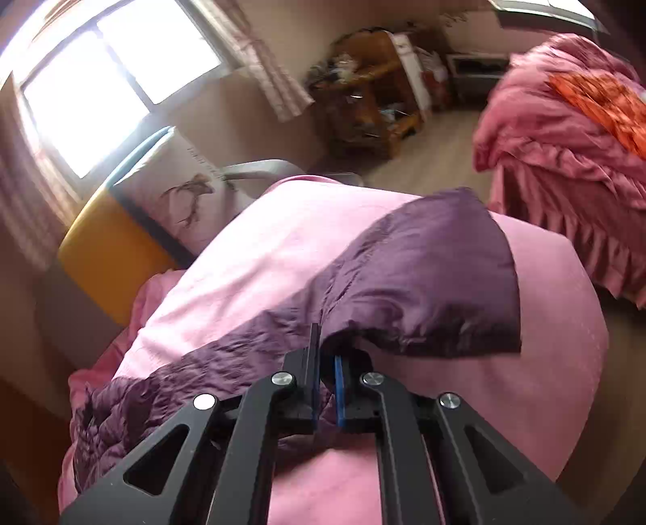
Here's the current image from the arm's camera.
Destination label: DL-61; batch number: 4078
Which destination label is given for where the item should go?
The destination label is DL-61.

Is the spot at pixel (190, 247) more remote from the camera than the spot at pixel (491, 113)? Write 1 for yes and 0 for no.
1

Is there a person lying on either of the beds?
No, nobody is visible.

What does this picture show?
A black two-fingered gripper reaches toward a purple padded cloth on a pink-covered bed in a bedroom with a bright window and another bed in the background.

